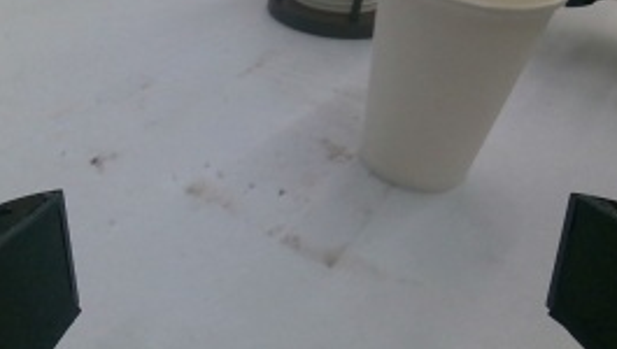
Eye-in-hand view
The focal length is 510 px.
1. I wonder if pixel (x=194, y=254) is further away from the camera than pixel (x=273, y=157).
Nope
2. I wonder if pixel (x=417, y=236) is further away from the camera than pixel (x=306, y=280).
Yep
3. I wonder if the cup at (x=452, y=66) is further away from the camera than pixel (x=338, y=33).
Nope
